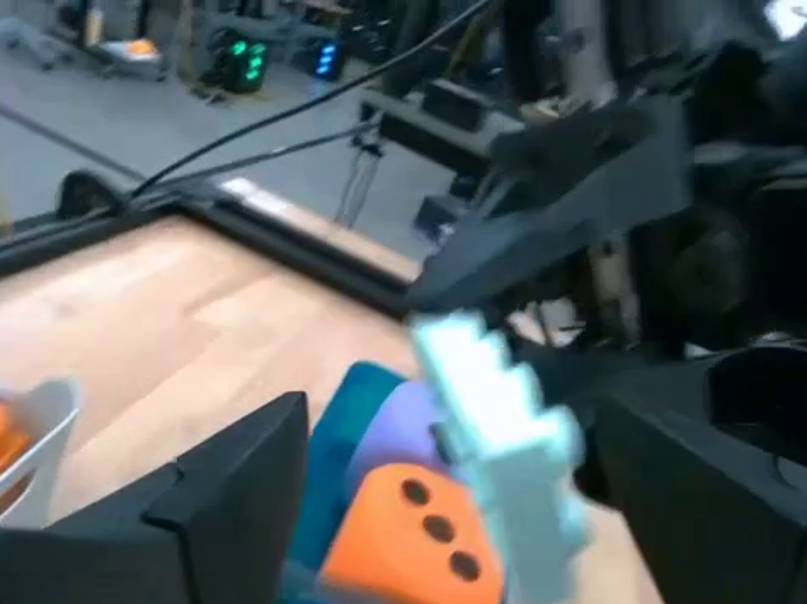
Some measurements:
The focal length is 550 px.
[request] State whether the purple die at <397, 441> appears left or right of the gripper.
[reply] Left, judging by the image.
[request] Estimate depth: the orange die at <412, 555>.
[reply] About 0.249m.
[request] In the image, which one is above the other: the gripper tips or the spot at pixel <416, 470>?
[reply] In the image, the gripper tips are above the spot at pixel <416, 470>.
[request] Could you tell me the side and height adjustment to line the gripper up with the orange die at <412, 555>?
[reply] Needs 0.004m left and 0.133m down to point at the orange die at <412, 555>.
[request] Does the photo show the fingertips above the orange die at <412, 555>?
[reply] Yes.
